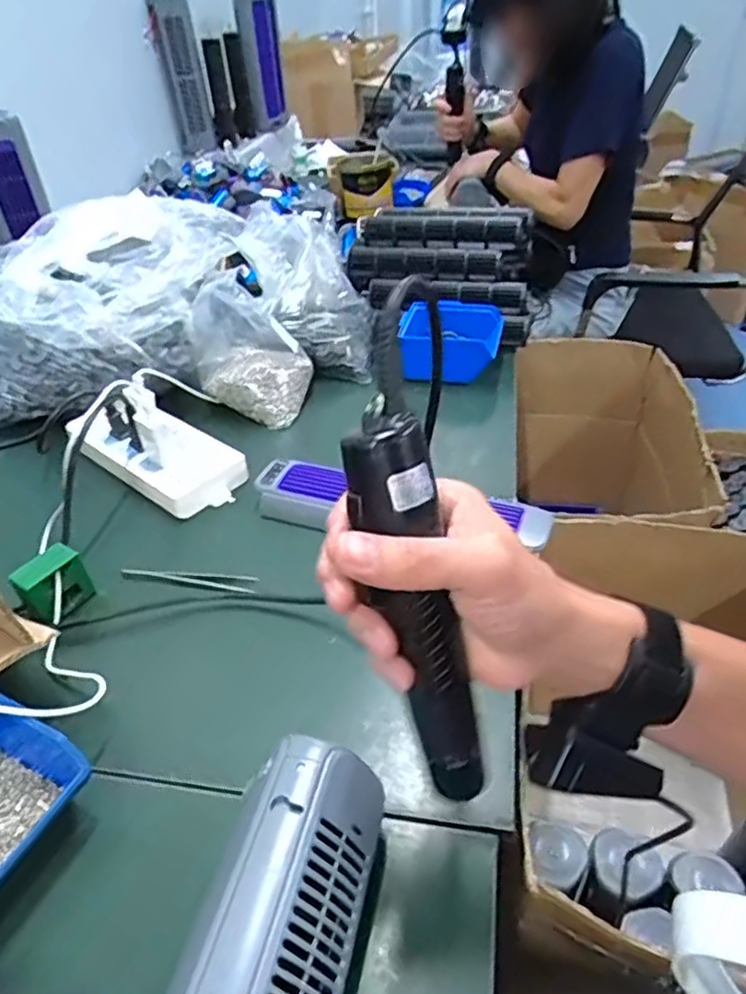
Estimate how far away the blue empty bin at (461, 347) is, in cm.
88.6
